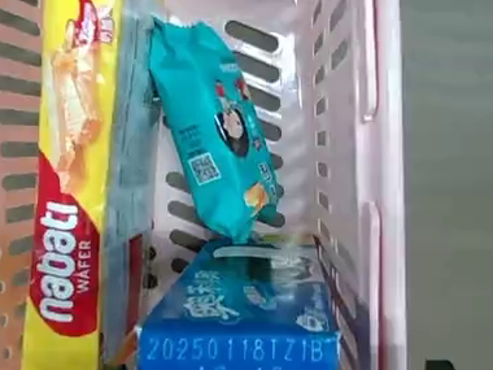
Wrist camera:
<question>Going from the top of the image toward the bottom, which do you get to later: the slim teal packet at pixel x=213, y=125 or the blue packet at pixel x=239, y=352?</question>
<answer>the blue packet</answer>
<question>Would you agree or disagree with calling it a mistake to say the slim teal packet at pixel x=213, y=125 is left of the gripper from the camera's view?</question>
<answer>disagree</answer>
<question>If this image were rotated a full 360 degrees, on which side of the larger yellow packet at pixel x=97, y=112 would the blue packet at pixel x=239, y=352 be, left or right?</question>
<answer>right</answer>
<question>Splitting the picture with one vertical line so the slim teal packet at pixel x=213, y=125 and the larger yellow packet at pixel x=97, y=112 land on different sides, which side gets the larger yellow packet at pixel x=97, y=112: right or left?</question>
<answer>left</answer>
